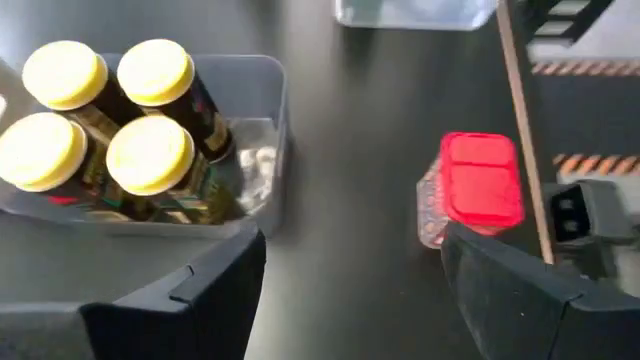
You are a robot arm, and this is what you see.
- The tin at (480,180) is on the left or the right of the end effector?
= right
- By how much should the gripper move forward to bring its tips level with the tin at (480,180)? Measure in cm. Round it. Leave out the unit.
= 10
